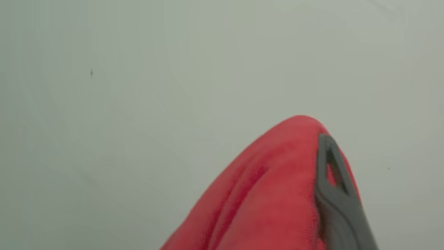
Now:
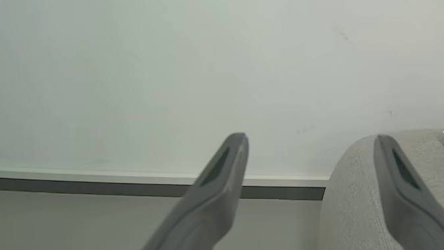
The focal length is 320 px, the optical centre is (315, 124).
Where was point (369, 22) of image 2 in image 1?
[171, 186]
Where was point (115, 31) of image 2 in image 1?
out of view
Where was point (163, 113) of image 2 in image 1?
out of view
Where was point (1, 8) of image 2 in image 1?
out of view
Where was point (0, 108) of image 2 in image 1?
out of view
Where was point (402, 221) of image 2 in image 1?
on the gripper
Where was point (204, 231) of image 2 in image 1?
on the gripper
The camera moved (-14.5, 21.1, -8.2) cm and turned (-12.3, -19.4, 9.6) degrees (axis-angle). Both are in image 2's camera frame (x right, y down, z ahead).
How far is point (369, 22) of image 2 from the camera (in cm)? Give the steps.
In image 1: (171, 186)
Lens distortion: small
Corrected for the turn = (171, 186) rotated by (12.3, 19.4, -9.6) degrees = (295, 126)
Parallax in y = 126 - 22 = 104 px
Pixels from centre = 126 - 124 = 2 px
Depth = (focal length * move down - pixels from centre * move ahead) / parallax = (320 * 21.1 - 2 * (-8.2)) / 104 = (6752 - (-16.4)) / 104 = 6768.4 / 104 = 65.1 cm
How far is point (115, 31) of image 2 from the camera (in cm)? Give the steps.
In image 1: out of view, so can't triangulate
Depth: about 63.5 cm
